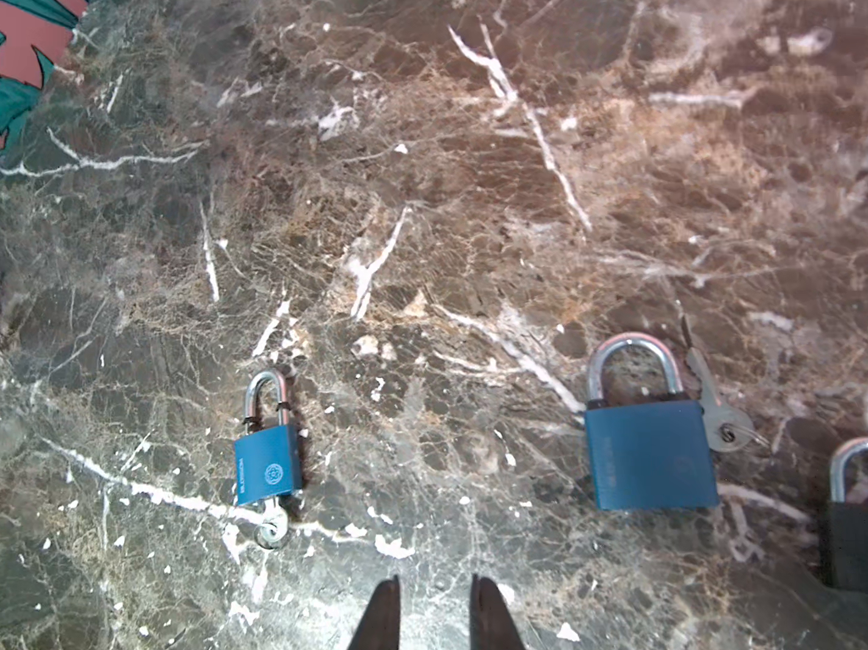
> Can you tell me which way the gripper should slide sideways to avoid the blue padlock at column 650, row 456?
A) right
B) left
B
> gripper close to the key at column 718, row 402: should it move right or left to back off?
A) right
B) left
B
